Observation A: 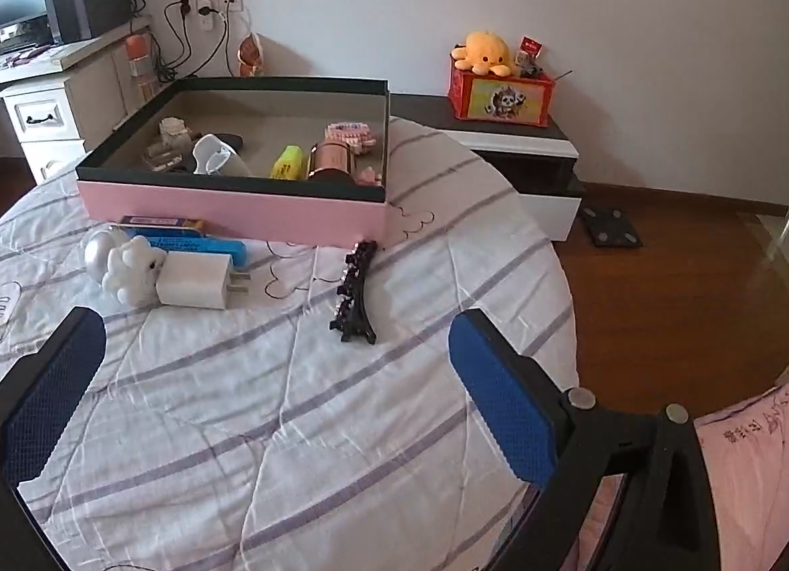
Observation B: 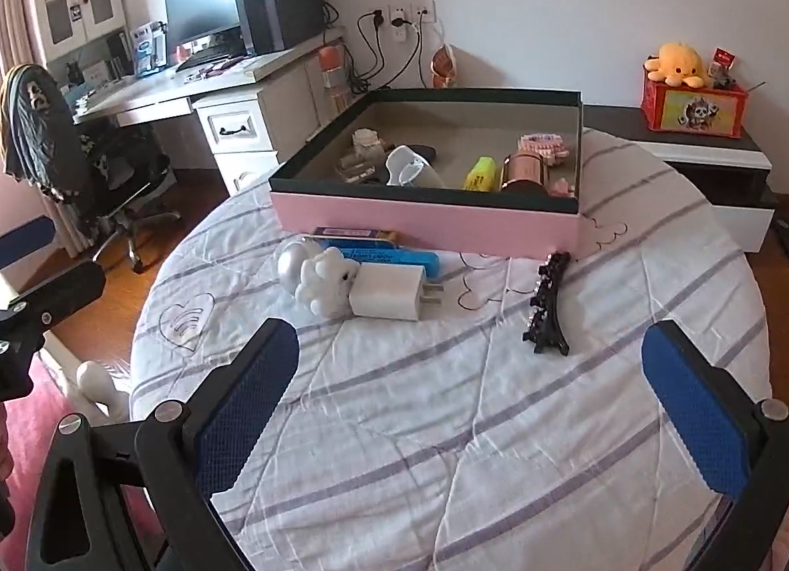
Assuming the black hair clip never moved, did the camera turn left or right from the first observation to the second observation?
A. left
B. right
A

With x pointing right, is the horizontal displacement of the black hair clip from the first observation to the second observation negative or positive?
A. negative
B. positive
B

